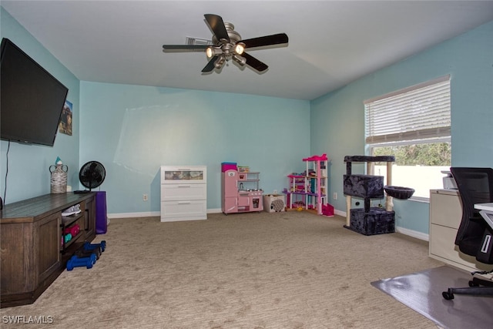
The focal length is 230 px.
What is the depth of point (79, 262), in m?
2.205
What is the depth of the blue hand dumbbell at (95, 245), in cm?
257.4
